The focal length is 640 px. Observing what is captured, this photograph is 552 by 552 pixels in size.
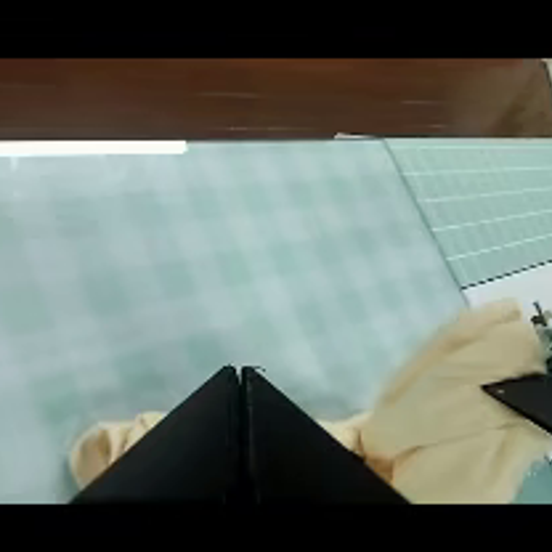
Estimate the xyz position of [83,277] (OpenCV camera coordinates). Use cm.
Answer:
(-16.4, 0.1, 53.9)

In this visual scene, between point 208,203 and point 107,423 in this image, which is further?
point 208,203

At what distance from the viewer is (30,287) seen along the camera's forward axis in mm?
505

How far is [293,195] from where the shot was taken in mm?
759

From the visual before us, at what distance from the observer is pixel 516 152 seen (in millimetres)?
1217

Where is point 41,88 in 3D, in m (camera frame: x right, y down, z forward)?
(-0.219, -0.175, 0.589)

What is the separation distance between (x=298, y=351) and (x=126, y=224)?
8.62 inches

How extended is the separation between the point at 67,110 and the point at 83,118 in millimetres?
16

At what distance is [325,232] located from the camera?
768 mm

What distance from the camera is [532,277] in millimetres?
1052

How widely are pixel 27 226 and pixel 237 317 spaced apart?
215mm

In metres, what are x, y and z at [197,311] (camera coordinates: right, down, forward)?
(-0.074, 0.034, 0.601)

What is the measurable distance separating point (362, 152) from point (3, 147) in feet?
1.638

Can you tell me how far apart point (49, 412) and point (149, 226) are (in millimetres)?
206

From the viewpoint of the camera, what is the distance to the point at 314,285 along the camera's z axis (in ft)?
2.360

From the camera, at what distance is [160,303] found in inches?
22.77

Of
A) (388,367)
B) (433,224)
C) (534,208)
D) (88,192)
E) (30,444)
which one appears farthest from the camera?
(534,208)

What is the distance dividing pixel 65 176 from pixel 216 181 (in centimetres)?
17.4

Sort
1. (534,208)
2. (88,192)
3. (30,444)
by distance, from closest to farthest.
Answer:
(30,444)
(88,192)
(534,208)

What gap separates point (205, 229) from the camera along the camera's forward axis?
0.648m

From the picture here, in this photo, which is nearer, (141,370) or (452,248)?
(141,370)

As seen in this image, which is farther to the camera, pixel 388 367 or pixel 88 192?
pixel 388 367

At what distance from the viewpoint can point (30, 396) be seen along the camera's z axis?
47.1cm
